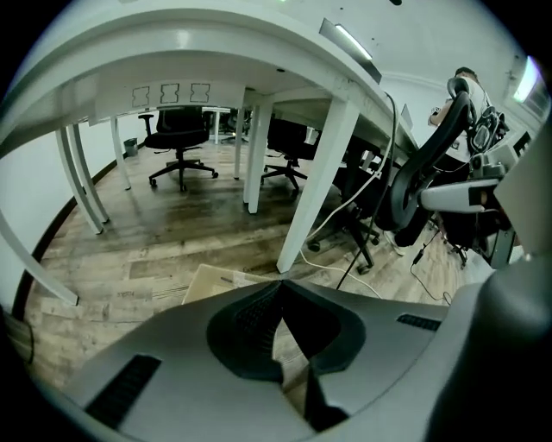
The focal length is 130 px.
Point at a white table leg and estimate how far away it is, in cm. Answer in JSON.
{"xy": [315, 173], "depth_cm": 33.0}
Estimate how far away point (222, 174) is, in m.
1.305
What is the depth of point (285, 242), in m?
0.522
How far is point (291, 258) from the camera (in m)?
0.542
